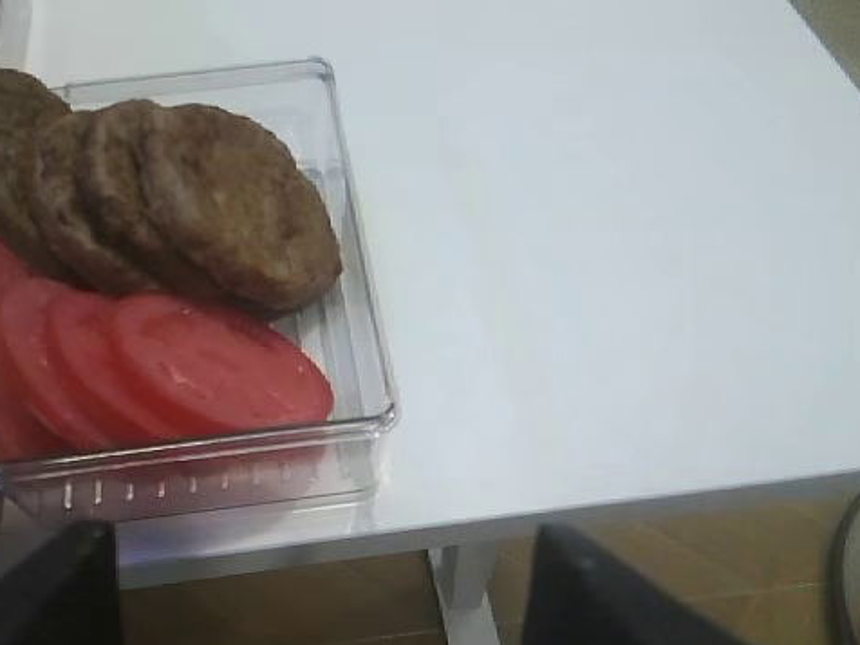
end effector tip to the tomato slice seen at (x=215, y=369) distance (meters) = 0.18
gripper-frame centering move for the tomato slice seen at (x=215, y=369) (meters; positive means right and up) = [-0.04, -0.03]
